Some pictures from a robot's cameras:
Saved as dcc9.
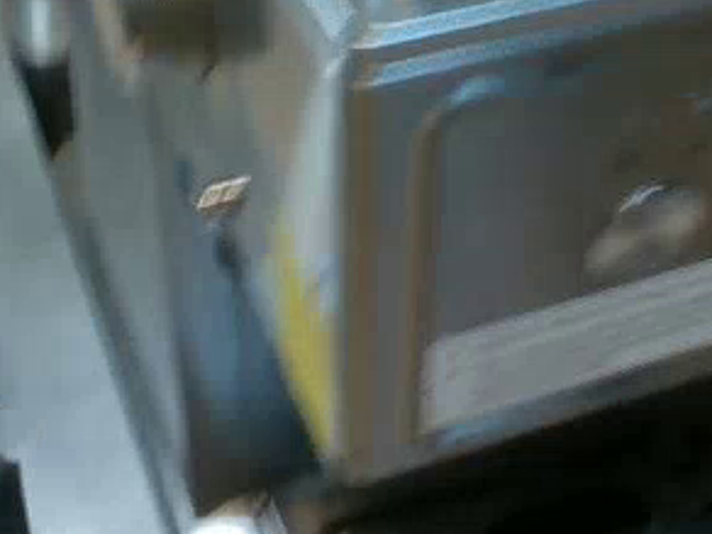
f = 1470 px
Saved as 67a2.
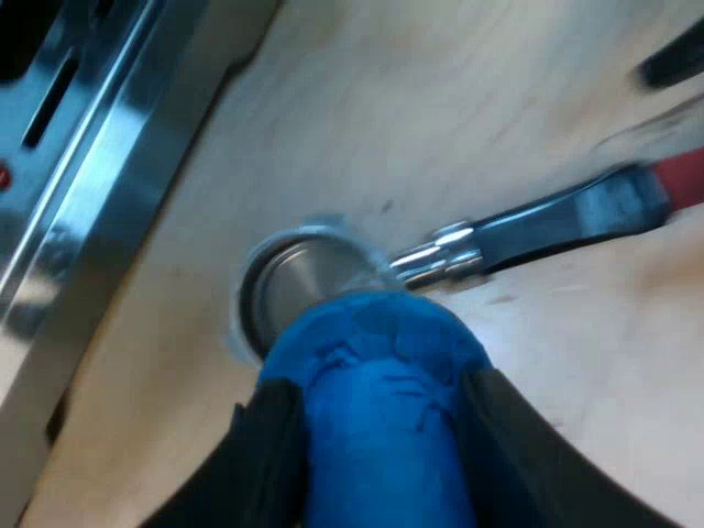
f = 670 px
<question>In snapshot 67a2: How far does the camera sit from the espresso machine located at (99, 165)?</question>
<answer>around 8.5 in</answer>
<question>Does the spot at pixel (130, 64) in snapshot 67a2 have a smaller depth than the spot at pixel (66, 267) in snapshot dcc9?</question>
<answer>yep</answer>
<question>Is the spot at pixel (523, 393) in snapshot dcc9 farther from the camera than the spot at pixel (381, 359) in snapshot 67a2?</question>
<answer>yep</answer>
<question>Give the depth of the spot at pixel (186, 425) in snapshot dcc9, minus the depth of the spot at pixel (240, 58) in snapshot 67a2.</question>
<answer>6.7 in</answer>
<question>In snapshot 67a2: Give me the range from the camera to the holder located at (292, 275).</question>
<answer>around 10.1 in</answer>
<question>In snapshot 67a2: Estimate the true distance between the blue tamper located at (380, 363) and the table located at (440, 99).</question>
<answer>around 7.1 in</answer>
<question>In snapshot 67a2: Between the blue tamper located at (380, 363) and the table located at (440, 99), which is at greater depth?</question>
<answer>the table</answer>
